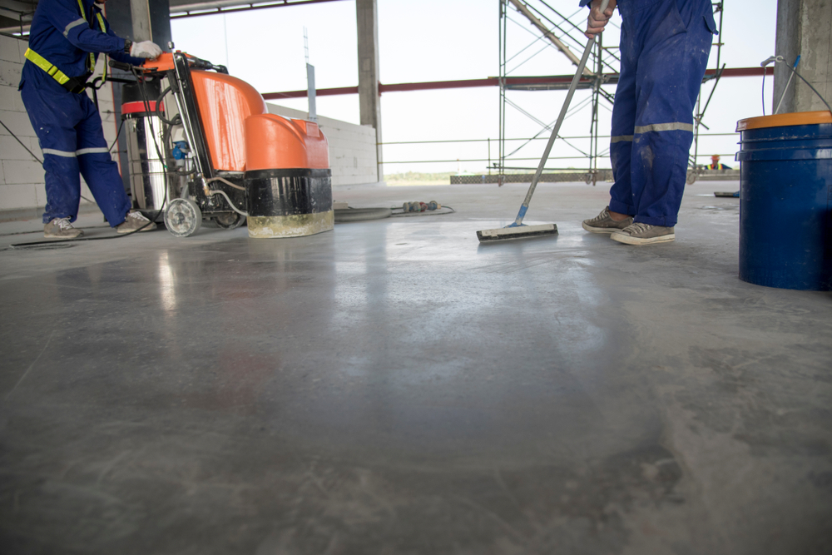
length estimate for the orange machine housing @ [252, 128]:
0.75 m.
the orange floor grinder @ [221, 154] real-world length:
1.37 m.
shallower of the gray sneaker @ [644, 234] and the orange floor grinder @ [221, 154]:
The gray sneaker.
direct distance the gray sneaker @ [644, 234]–the orange machine housing @ [252, 128]:
1.82 m.
